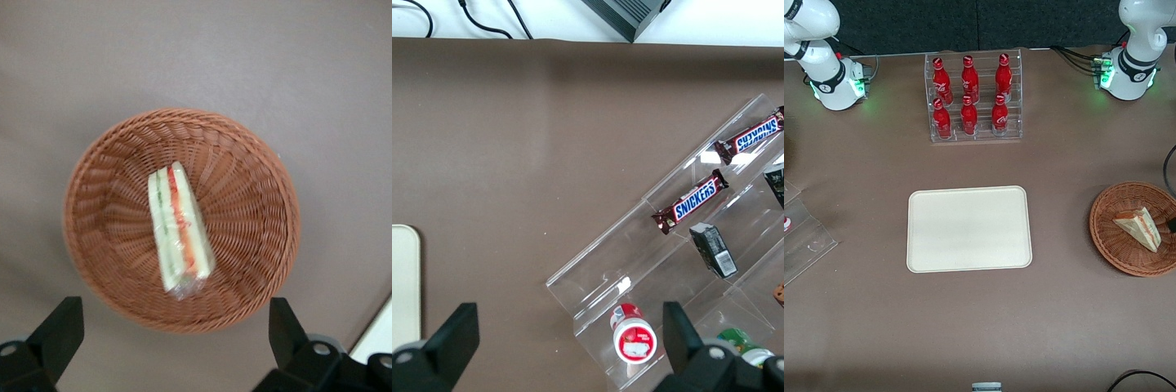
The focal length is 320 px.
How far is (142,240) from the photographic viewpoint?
442mm

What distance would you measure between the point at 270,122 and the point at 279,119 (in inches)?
0.47

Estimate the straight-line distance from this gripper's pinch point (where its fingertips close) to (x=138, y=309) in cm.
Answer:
29.6

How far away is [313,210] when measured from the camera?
43.0 centimetres

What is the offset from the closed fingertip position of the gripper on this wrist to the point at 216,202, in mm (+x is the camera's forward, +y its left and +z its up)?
(253, -36, 46)

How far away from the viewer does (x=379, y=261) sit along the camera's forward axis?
441 mm

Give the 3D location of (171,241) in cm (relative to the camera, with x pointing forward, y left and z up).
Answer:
(34.0, 2.6, -4.9)

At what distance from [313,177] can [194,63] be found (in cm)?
21.1

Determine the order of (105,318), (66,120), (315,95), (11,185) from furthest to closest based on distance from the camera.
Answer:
1. (105,318)
2. (11,185)
3. (66,120)
4. (315,95)

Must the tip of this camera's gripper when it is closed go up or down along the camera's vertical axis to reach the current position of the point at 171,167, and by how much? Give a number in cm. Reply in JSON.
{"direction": "up", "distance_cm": 9.1}

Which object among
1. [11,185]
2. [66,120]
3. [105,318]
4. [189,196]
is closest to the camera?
[189,196]

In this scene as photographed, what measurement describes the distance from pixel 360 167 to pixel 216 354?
35.3 centimetres

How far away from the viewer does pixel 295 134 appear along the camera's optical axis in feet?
1.333

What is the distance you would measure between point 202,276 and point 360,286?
0.887ft

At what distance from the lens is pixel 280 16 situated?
374 mm

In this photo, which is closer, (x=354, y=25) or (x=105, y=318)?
(x=354, y=25)

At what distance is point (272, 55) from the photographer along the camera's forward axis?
1.263 feet

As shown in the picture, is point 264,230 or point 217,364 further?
point 217,364

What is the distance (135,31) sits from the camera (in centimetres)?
38.9

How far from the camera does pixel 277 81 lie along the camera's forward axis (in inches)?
15.43

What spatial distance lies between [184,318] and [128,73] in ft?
1.086

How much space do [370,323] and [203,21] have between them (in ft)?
1.579

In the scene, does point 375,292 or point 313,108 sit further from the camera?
point 375,292

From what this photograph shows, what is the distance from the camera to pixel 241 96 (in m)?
0.399

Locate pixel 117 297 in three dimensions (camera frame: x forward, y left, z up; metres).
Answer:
(0.430, 0.107, -0.138)

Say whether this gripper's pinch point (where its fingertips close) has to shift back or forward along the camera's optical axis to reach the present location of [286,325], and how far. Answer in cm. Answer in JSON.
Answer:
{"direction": "back", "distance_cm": 4.5}

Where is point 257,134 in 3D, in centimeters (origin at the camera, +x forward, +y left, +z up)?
(40.9, -8.0, 8.0)
